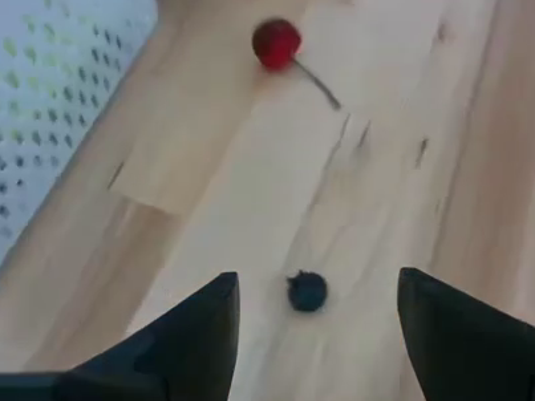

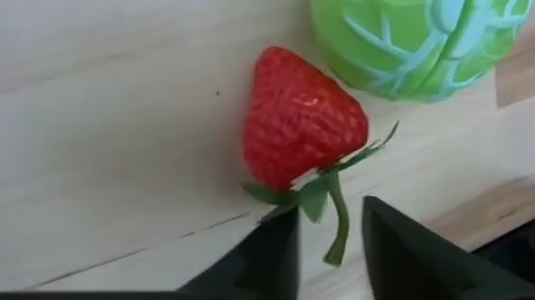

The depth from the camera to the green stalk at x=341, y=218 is 110 mm.
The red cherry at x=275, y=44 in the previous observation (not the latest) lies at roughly 202 mm from the camera.
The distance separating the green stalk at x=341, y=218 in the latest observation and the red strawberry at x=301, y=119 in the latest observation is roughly 39 mm.
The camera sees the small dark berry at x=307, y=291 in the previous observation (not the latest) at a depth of 154 mm.
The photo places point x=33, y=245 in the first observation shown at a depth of 176 mm.
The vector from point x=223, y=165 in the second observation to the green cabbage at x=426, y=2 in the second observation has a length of 65 mm.
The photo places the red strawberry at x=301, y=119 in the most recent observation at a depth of 84 mm.
